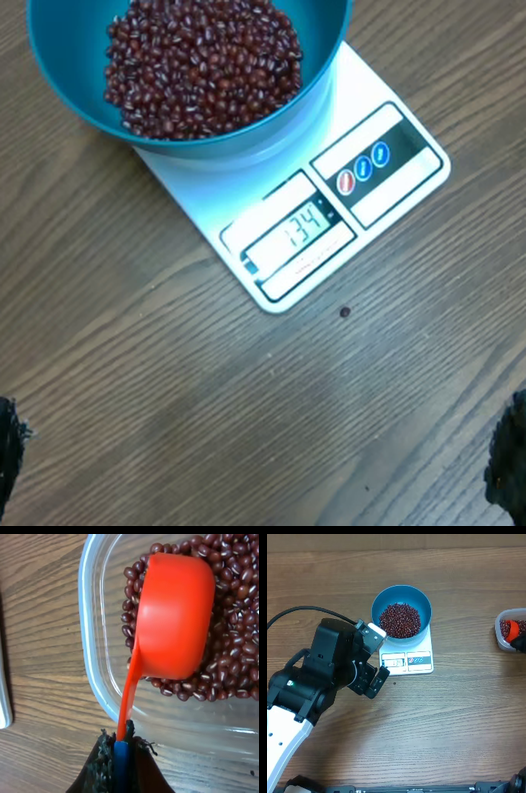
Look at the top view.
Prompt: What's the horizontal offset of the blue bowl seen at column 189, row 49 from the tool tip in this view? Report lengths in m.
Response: left: 0.045 m

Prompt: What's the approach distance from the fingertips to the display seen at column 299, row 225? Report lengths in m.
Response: 0.214 m

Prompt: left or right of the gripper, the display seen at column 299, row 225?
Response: right

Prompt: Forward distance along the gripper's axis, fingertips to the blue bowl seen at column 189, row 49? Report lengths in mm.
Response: 248 mm

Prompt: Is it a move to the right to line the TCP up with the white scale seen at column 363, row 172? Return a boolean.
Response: true

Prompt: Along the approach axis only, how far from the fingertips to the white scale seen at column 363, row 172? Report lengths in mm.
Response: 232 mm

